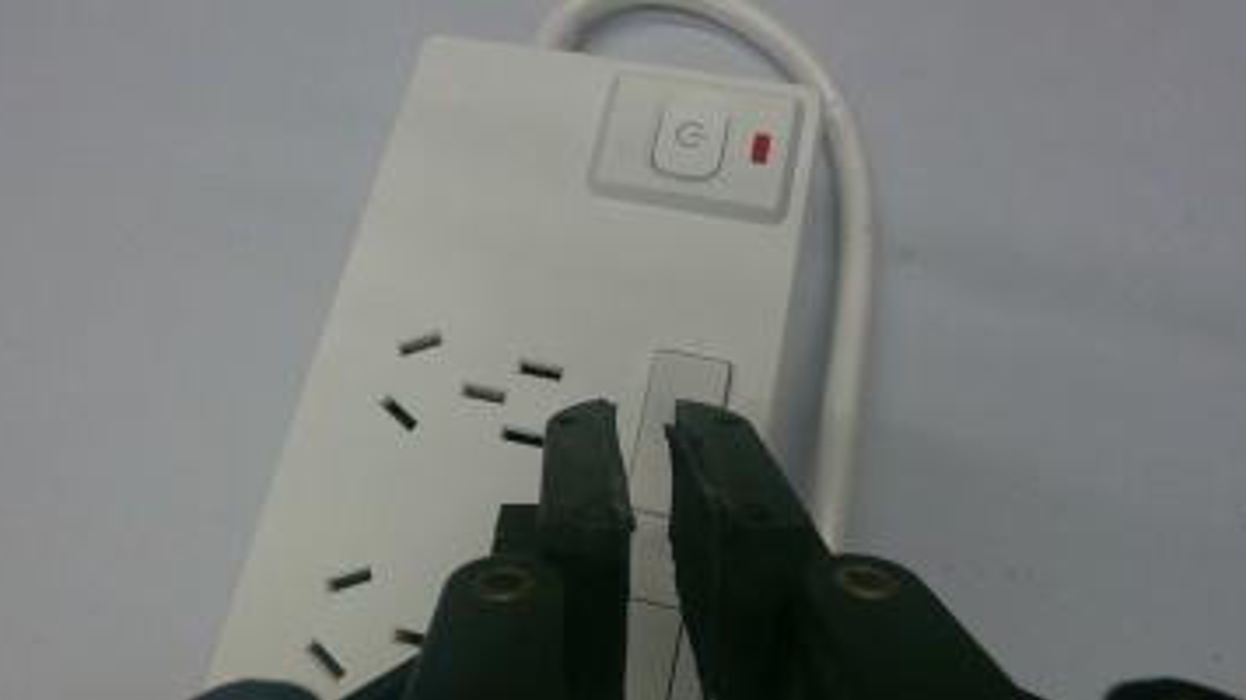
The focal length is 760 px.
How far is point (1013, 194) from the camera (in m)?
0.167
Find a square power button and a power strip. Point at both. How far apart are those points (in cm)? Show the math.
Square power button: pixel (698, 138), depth ≈ 14.5 cm
Power strip: pixel (575, 264), depth ≈ 14.2 cm
Offset across the image ≈ 3.4 cm
Depth offset = 14.5 - 14.2 = 0.3 cm
Distance = sqrt(offset across the image^2 + depth offset^2) = sqrt(3.4^2 + 0.3^2) = 3.4 cm
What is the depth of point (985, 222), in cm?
16.6
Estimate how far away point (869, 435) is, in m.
0.155
